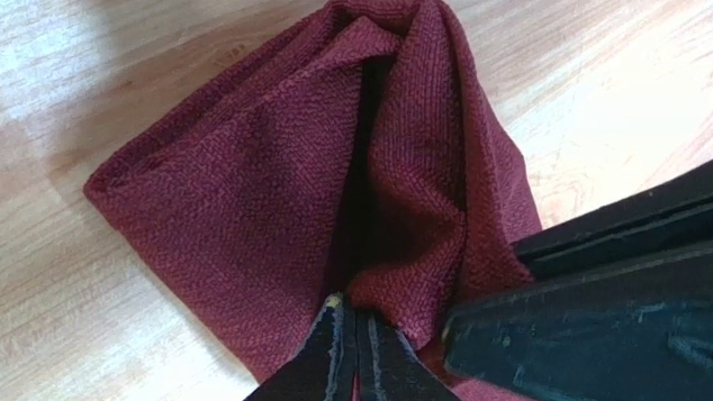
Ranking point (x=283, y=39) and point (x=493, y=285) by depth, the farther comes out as point (x=283, y=39).
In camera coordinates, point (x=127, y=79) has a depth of 14.9 centimetres.
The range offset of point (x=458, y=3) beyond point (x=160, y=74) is 4.8 centimetres.
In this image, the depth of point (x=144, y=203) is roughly 14.2 centimetres.
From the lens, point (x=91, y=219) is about 15.1 centimetres away.
